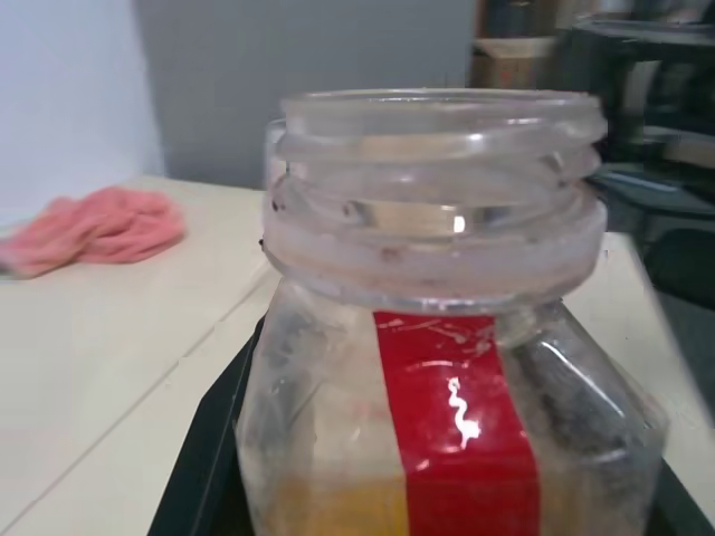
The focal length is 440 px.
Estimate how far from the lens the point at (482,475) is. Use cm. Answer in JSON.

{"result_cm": 6.6}

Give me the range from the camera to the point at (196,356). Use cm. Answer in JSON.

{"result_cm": 36.7}

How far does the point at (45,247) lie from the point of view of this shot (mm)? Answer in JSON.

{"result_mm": 489}

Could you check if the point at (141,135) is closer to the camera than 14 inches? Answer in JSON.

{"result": false}

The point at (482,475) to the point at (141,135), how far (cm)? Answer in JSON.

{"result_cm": 87.5}

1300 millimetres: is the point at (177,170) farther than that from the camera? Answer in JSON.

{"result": false}

